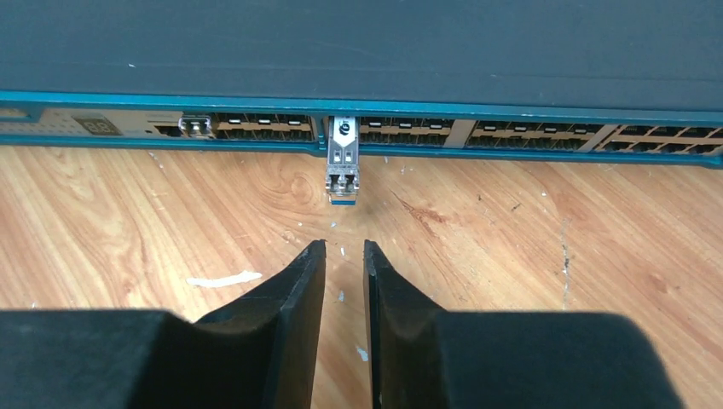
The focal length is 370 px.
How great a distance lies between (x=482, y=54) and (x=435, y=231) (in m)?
0.085

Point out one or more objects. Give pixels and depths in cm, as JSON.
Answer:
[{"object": "white scrap", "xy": [225, 281], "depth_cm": 16.9}, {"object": "small silver plug", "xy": [343, 166], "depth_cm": 15.4}]

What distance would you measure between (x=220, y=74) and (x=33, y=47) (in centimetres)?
9.0

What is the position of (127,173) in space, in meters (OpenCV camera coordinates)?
(-0.121, -0.015, 0.191)

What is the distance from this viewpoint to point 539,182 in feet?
0.619

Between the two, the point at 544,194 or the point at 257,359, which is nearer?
the point at 257,359

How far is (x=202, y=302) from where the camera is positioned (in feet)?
0.541

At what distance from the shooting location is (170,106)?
157 mm

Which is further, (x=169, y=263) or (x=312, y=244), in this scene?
(x=169, y=263)

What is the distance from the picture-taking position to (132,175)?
190mm

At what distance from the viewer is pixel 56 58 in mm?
165

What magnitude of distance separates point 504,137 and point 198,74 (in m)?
0.145

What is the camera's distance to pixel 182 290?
16.7 cm

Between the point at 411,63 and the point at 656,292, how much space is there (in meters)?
0.154

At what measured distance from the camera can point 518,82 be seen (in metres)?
0.161

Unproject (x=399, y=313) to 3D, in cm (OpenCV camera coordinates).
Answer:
(0.9, 2.3, 7.6)

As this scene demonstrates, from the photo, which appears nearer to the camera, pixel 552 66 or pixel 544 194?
pixel 552 66

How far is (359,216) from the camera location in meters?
0.182
